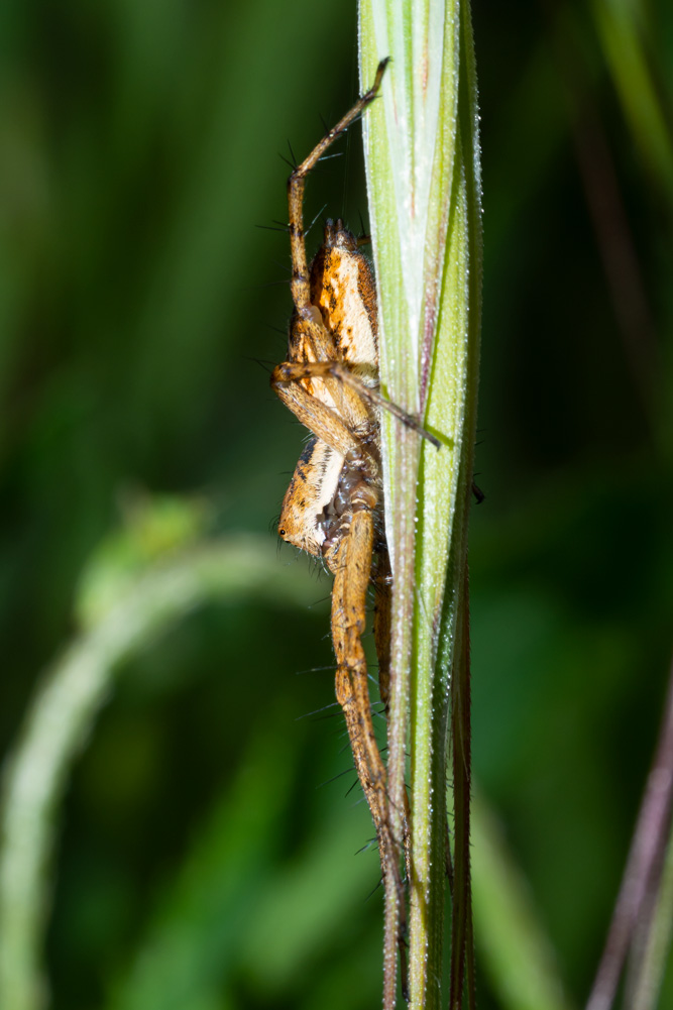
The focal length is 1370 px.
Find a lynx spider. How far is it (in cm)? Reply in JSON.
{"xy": [344, 465], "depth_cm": 4.1}
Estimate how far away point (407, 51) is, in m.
0.029
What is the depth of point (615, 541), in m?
0.049
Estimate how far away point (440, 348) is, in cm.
3.0
